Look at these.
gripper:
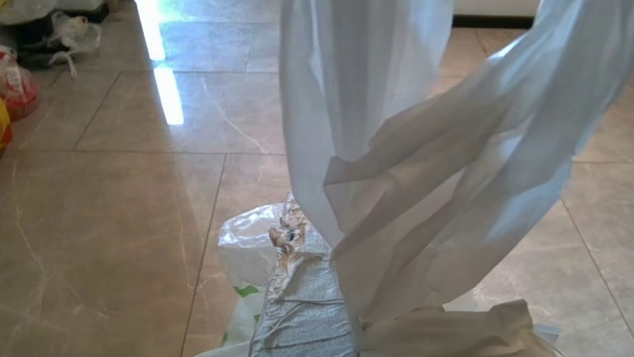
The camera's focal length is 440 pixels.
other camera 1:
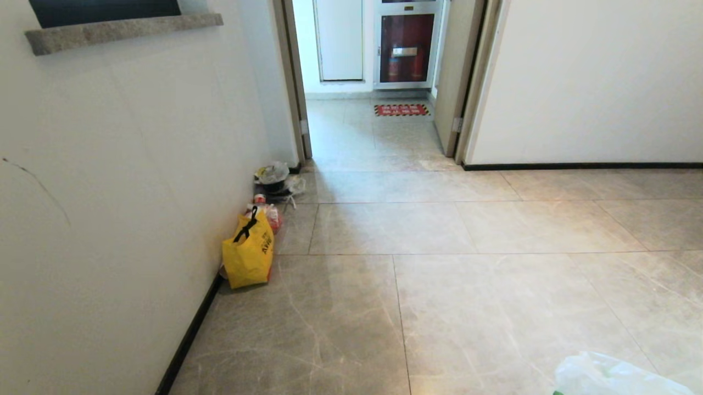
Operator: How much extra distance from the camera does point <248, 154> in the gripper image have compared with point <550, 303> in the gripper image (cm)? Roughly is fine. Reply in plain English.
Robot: The depth of point <248, 154> in the gripper image exceeds that of point <550, 303> in the gripper image by 29 cm.
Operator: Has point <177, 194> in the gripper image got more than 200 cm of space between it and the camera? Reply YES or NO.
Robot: NO
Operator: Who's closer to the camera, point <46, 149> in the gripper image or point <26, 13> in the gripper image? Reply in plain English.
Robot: Depth-wise, of point <46, 149> in the gripper image and point <26, 13> in the gripper image, the nearer is point <46, 149> in the gripper image.
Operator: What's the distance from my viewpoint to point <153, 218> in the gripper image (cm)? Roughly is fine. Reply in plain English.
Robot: Looking through the camera, point <153, 218> in the gripper image is about 100 cm away.
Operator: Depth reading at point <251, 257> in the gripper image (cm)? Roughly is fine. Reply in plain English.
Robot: Point <251, 257> in the gripper image sits 23 cm from the camera.
